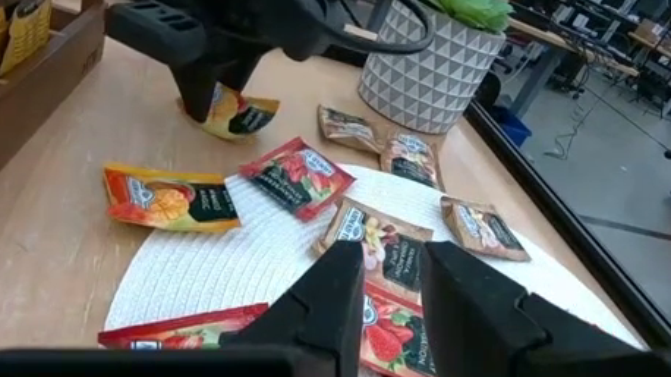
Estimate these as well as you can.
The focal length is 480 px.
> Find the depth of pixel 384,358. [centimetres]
25.2 cm
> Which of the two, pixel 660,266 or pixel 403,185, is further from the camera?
pixel 660,266
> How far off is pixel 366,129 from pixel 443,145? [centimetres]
11.2 cm
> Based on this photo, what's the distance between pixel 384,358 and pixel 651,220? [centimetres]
327.7 cm
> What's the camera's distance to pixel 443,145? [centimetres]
52.7 cm
